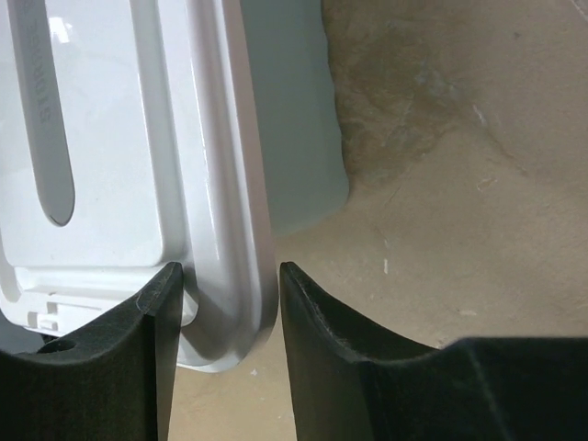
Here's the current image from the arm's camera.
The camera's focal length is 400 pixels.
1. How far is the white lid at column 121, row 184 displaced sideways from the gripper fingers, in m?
0.04 meters to the left
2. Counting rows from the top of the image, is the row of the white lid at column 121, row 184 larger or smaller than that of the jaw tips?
Smaller
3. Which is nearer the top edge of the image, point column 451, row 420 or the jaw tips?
The jaw tips
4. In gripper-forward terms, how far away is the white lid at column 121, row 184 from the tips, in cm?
Around 3 centimeters
